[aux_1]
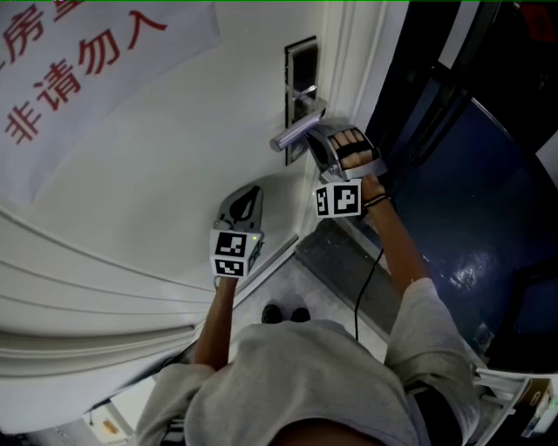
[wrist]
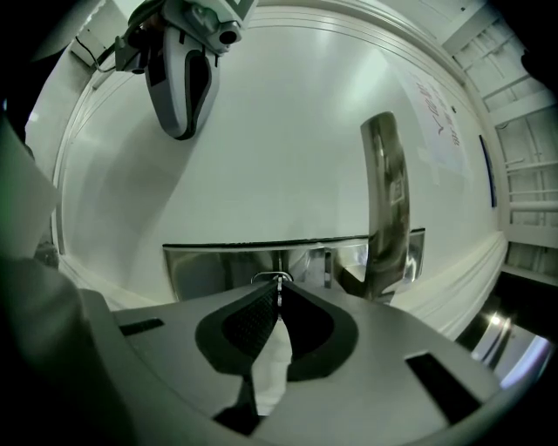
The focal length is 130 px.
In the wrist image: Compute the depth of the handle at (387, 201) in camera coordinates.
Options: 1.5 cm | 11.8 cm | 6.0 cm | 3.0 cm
6.0 cm
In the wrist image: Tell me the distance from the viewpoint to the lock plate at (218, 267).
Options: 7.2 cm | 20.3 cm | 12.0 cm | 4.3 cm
12.0 cm
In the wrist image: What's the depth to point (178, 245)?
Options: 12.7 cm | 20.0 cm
12.7 cm
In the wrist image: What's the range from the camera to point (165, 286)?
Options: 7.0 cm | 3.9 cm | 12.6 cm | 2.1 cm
12.6 cm
